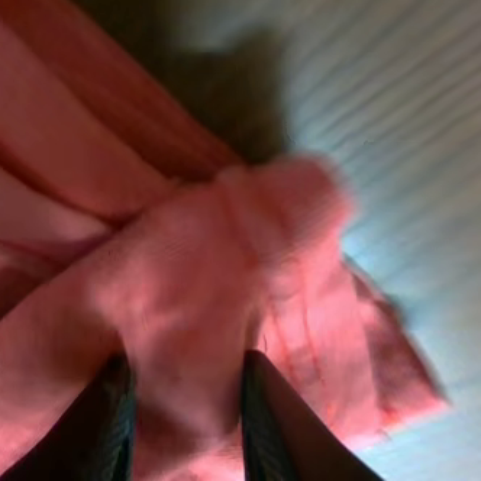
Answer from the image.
[request] How far is the fabric seen at [0, 226] from the tool's pointing line, up or down, in the wrist camera image (centimetres)?
[reply] 3.5 cm up
[request] how much do we shift the wrist sideways to center the fingers on the fabric seen at [0, 226]
I need it in centimetres.
[reply] 3.3 cm left
